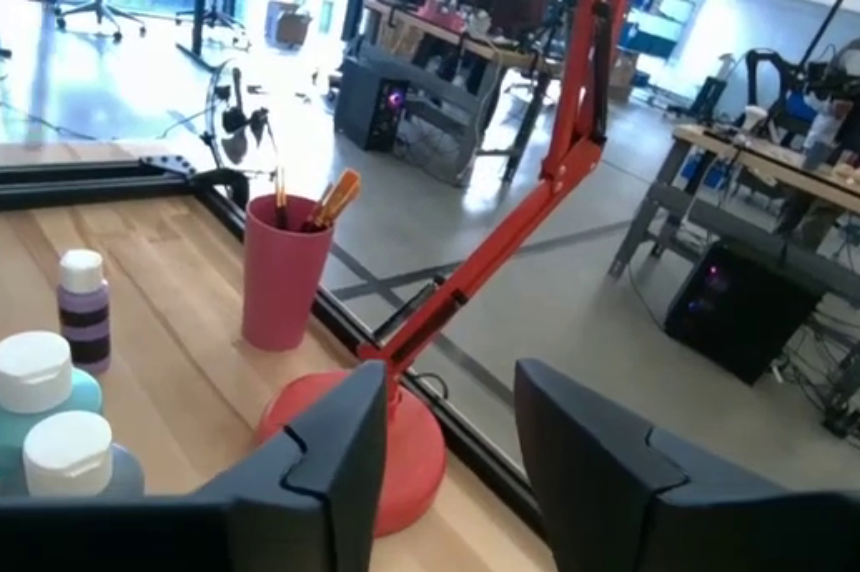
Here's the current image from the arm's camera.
Q1. How much farther forward along the approach axis is the white cap at pixel (69, 439) than the fingertips?
A1. 6.3 centimetres

Q2. How far does the TCP still need to travel forward to reach the level of the red cup?
A2. 33.4 centimetres

Q3. Where is the red cup left-right relative to the gripper fingers, and how far?
A3. left 11.4 centimetres

